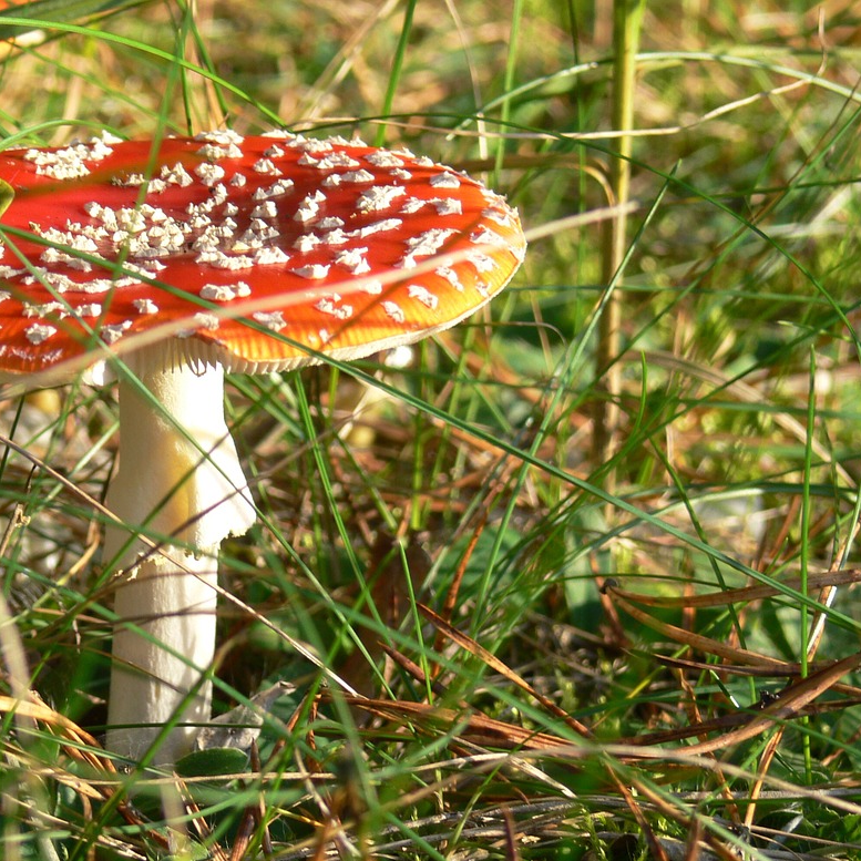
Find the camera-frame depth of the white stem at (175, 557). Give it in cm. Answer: around 33 centimeters
